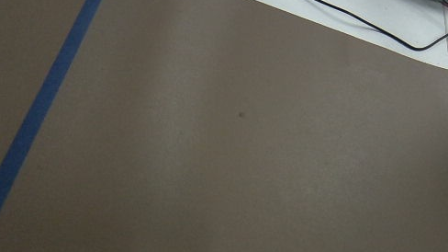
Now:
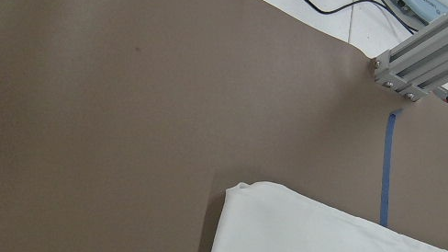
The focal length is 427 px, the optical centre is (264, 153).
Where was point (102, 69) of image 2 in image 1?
[206, 142]
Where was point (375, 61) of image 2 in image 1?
out of view
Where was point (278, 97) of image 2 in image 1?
[406, 148]
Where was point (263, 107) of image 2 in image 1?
[391, 163]
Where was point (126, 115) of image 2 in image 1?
[239, 194]
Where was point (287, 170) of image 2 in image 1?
[436, 239]
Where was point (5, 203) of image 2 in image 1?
out of view
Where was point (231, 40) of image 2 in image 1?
[341, 89]
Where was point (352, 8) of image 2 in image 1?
[446, 40]
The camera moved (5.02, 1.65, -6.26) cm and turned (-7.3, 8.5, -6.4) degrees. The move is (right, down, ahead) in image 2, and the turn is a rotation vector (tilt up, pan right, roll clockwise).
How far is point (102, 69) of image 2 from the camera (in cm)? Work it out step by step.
Same point in image 1: (206, 142)
Lens distortion: small
Without the rotation = (206, 142) rotated by (7.3, -8.5, 6.4) degrees = (143, 75)
Parallax in x = 143 - 102 = 41 px
Pixels from centre = 143 - 264 = -121 px
Depth = (focal length * move right - pixels from centre * move ahead) / parallax = (427 * 5.02 - (-121) * (-6.26)) / 41 = (2143.54 - 757.46) / 41 = 1386.08 / 41 = 33.8 cm
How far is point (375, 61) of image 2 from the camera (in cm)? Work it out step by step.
Same point in image 1: out of view, so can't triangulate
Depth ~ 48.3 cm
